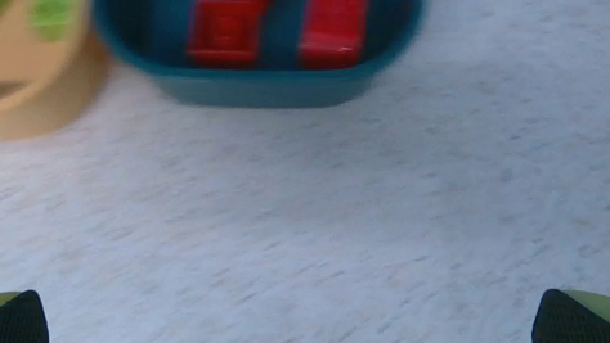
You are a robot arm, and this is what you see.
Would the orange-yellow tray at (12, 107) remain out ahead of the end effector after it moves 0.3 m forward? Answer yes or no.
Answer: No
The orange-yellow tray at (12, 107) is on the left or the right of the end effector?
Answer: Looks like left.
